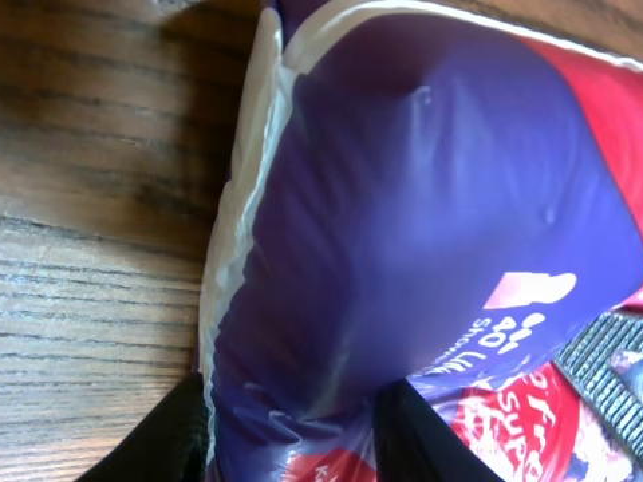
estimated depth of pixel x=46, y=186 = 0.080 m
estimated depth of pixel x=277, y=103 = 0.072 m
estimated depth of pixel x=186, y=265 = 0.104 m
